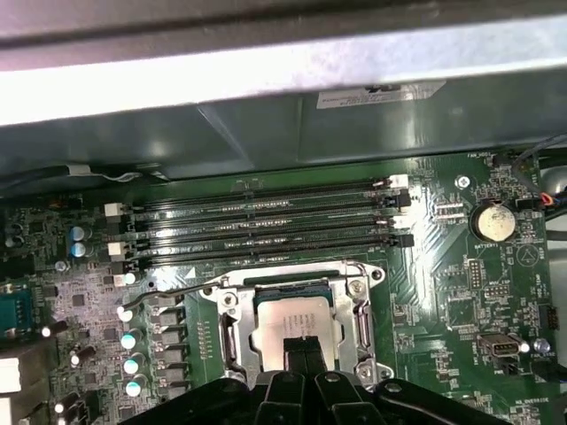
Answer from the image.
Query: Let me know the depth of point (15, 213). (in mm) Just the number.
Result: 198
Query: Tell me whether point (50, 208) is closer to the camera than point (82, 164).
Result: No
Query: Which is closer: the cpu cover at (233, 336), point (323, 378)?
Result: point (323, 378)
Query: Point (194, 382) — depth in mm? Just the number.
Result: 197
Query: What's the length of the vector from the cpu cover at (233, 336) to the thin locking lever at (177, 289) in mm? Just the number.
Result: 41
